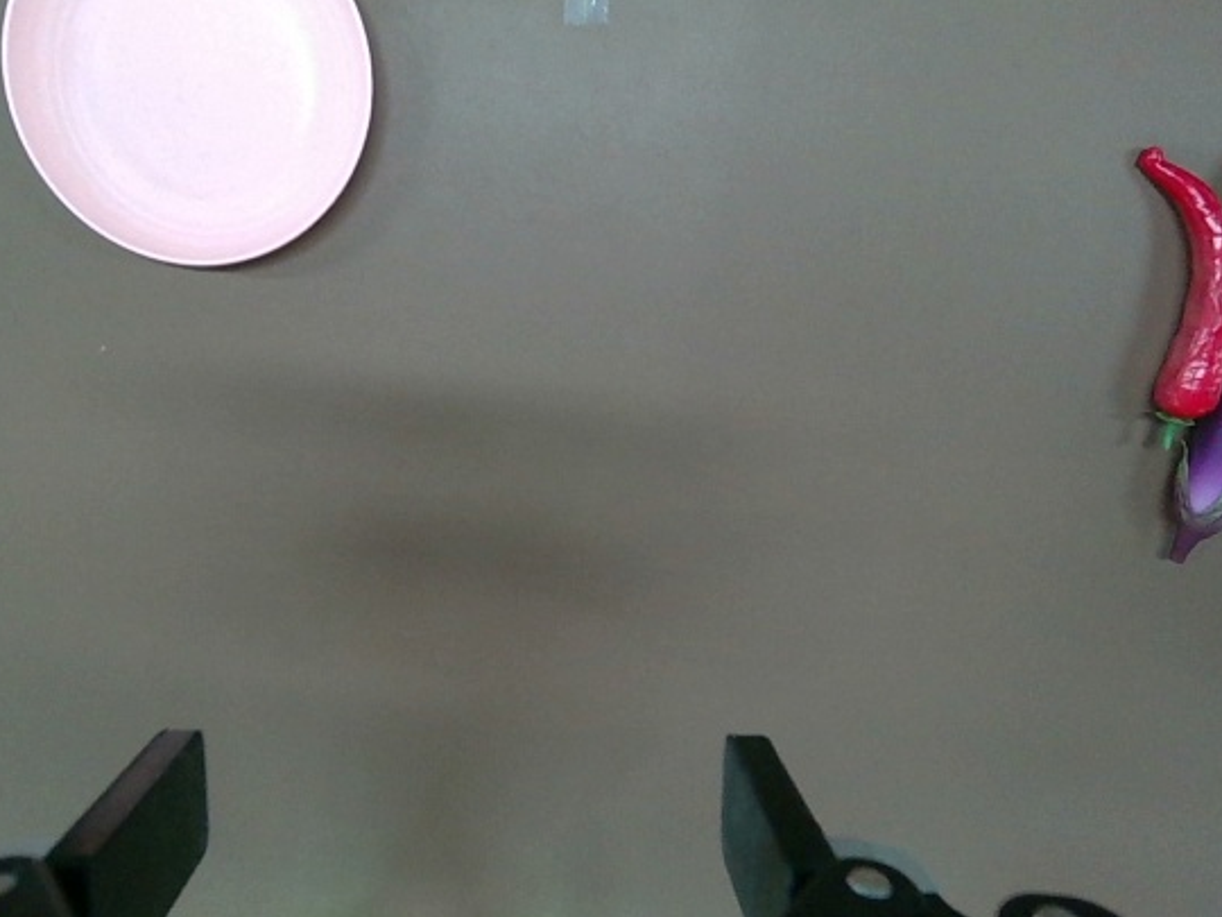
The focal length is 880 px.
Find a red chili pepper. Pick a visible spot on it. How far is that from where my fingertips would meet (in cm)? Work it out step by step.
Where the fingertips would meet: at (468, 753), depth: about 16.4 cm
Red chili pepper: at (1191, 376), depth: about 51.1 cm
Forward = object depth - fingertip depth = 51.1 - 16.4 = 34.7 cm
Right of the fingertips: about 40.3 cm
Down from the fingertips: about -8.9 cm
Total distance = sqrt(forward^2 + right^2 + down^2) = sqrt(34.7^2 + 40.3^2 + (-8.9)^2) = 53.9 cm
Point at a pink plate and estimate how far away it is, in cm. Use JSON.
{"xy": [186, 50], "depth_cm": 48.5}
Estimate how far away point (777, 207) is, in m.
0.51
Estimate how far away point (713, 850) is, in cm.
60.9
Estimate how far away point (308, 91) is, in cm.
48.8
